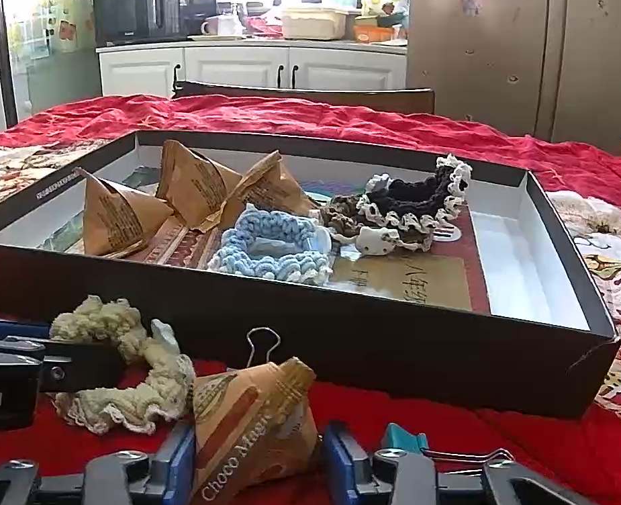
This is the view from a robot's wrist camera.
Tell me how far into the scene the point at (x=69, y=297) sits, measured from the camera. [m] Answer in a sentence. The range from the camera to the point at (x=69, y=297) is 0.21 m.
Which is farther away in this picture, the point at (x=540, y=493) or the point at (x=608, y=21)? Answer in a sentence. In this photo, of the point at (x=540, y=493) and the point at (x=608, y=21), the more distant one is the point at (x=608, y=21).
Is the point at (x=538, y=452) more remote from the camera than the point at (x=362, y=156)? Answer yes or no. no
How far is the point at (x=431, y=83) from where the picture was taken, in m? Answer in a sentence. The z-distance from the camera to the point at (x=431, y=83) is 1.37 m.
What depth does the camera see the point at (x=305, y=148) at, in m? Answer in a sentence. By my estimate, the point at (x=305, y=148) is 0.38 m from the camera.
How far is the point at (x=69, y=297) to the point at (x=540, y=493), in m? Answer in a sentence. The direct distance between the point at (x=69, y=297) and the point at (x=540, y=493) works out to 0.20 m.
